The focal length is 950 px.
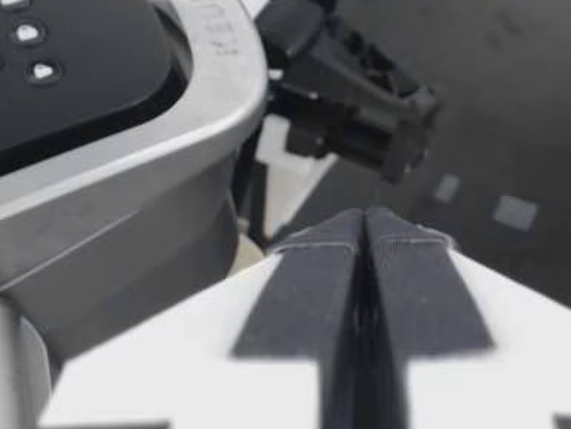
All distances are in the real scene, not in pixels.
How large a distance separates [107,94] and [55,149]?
0.021 meters

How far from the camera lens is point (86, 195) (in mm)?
251

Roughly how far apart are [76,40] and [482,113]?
367 mm

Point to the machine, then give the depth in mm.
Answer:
[46,107], 259 mm

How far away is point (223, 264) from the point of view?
13.46 inches

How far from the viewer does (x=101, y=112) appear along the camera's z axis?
0.260 m

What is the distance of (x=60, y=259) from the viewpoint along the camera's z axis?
266 millimetres

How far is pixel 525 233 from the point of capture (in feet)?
1.786

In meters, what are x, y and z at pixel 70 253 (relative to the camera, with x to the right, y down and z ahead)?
(-0.059, 0.011, 0.267)

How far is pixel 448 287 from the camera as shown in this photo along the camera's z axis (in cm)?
8.7

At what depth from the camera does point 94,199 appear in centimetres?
25.4

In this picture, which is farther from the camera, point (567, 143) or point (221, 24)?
point (567, 143)

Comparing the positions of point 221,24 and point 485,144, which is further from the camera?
point 485,144

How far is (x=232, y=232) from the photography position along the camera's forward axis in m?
0.342

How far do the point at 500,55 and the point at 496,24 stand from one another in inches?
1.03

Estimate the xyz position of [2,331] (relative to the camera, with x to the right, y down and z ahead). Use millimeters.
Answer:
(-73, 30, 254)

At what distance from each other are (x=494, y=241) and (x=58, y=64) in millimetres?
339
